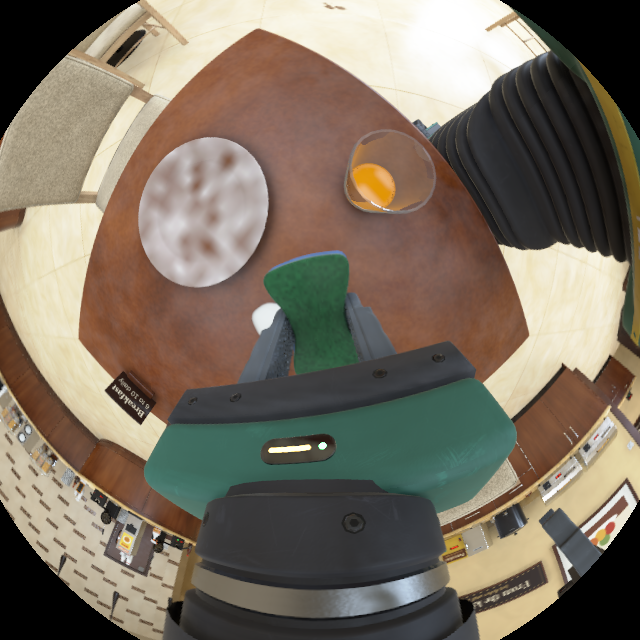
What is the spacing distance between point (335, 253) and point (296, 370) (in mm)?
100

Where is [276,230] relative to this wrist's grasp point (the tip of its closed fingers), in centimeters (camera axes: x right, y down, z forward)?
(-5.5, -10.9, 7.8)

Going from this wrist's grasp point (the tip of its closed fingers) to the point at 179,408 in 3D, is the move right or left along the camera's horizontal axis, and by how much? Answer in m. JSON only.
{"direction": "left", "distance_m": 0.054}

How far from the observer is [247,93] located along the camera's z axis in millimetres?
176

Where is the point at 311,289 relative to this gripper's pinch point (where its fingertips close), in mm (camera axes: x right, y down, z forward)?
(-5, -16, -29)

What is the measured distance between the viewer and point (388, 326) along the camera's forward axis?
320mm

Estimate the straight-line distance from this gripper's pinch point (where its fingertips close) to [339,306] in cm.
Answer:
3.1

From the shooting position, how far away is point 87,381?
1422 millimetres

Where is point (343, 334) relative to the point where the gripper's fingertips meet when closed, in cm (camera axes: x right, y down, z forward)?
(1.9, 1.7, -1.7)

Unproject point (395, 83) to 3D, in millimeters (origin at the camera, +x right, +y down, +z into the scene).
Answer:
(378, -1185, 598)

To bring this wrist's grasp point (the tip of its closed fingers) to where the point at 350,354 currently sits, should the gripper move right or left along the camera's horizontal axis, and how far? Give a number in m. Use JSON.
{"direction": "right", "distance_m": 0.026}

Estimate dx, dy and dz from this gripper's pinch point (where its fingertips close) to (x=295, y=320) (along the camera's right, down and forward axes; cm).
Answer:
(-1.7, 0.6, -2.2)

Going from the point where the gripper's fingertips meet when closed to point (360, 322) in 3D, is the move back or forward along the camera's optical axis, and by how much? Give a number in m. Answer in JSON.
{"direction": "back", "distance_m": 0.061}

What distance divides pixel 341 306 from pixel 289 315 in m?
0.039

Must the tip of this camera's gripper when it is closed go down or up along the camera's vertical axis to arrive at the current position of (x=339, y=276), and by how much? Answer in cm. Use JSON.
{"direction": "up", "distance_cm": 2.4}

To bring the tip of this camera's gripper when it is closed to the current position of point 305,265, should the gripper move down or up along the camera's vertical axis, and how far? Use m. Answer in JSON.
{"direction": "up", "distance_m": 0.032}

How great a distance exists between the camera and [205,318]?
0.313 m

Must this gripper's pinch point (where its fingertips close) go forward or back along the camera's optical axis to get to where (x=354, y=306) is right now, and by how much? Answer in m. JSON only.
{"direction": "back", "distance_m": 0.038}

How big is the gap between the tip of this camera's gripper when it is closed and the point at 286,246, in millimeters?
131

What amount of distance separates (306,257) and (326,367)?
0.091 m
